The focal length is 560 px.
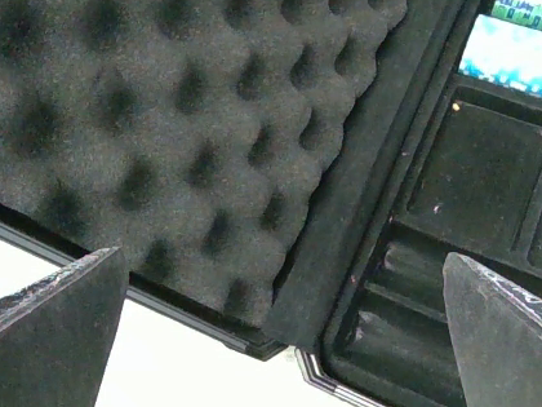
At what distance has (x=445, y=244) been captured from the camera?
320 mm

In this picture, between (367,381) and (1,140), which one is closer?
(1,140)

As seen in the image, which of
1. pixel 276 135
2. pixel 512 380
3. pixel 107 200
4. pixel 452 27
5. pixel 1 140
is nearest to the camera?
pixel 512 380

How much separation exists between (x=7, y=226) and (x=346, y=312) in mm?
175

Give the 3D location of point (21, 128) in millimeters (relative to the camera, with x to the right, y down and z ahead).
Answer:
(-93, -28, 212)

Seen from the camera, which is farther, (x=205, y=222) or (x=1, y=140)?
(x=205, y=222)

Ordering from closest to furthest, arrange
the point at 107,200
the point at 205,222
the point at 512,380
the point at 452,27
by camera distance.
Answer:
the point at 512,380
the point at 107,200
the point at 205,222
the point at 452,27

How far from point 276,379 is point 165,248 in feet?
0.419

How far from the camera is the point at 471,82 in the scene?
35.0 centimetres

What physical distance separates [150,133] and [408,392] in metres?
0.182

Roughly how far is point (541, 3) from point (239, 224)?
240 mm

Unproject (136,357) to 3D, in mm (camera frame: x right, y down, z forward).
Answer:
(-84, 96, 354)

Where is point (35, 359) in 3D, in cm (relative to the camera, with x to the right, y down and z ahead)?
(-4.2, 2.8, 10.3)

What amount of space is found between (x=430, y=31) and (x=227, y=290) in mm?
193

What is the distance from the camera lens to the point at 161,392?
0.344m

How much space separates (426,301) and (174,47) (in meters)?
0.193

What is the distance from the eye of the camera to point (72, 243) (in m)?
0.229

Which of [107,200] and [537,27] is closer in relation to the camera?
[107,200]

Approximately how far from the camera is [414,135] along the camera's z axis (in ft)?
1.076

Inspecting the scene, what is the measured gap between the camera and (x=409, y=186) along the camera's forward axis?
13.12 inches

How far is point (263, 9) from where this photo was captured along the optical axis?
27.8cm

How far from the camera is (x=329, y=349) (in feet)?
0.976

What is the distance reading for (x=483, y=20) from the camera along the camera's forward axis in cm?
34.0
